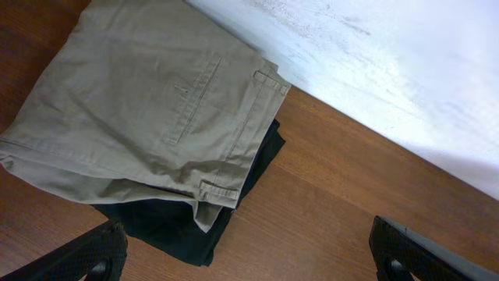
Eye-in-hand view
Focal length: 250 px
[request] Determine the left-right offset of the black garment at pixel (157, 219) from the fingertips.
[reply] 0.123 m to the left
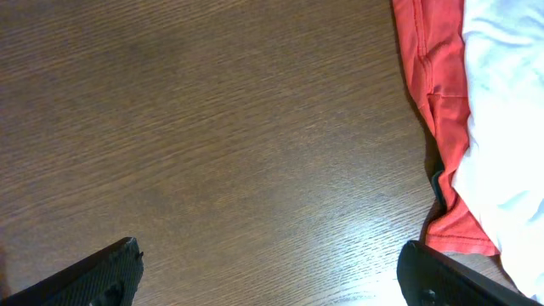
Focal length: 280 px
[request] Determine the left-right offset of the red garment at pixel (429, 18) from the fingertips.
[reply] 0.130 m to the right
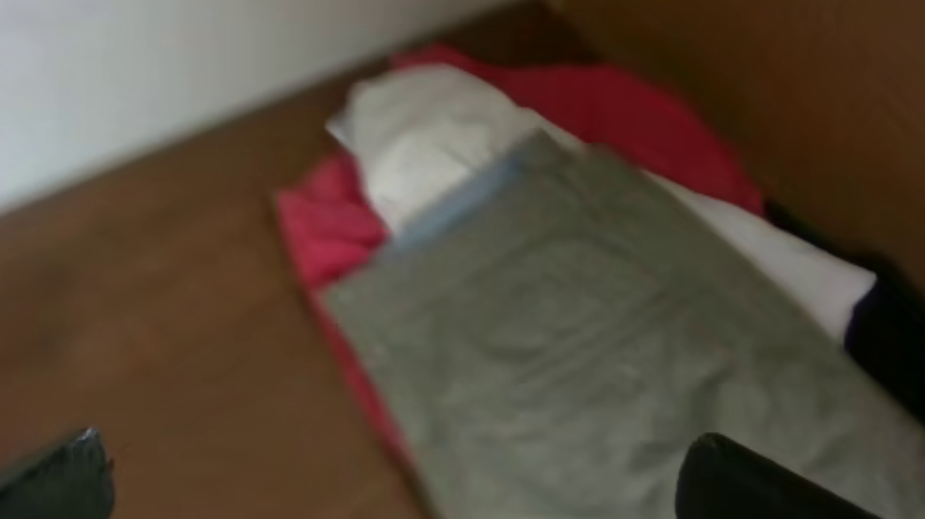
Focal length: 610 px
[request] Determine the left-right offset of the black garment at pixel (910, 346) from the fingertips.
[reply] 0.321 m to the right
